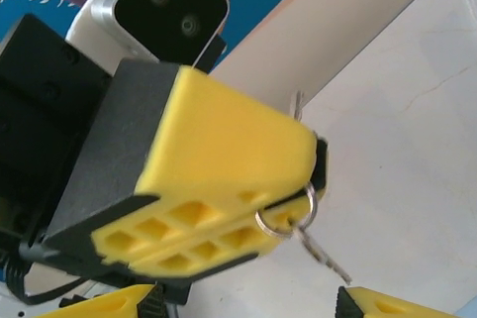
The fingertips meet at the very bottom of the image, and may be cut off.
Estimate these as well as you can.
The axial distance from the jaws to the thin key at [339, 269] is 9.0 in.
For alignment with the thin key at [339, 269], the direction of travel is right.
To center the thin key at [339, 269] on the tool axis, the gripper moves 3.6 in right and 7.6 in down.
